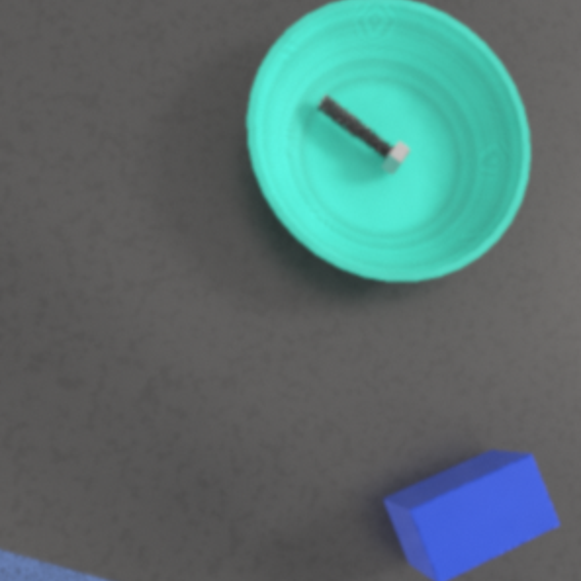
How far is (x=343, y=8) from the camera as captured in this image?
0.268 metres

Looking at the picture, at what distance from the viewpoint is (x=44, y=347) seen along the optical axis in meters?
0.250

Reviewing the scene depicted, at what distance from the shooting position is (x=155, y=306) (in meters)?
0.258

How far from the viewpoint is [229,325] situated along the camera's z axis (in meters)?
0.260

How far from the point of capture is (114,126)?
0.890 feet

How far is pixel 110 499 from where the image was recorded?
0.240 meters

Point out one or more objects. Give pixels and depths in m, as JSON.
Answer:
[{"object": "block", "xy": [472, 513], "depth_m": 0.220}, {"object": "bowl", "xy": [407, 100], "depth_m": 0.286}, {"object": "bolt", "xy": [364, 134], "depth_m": 0.270}]
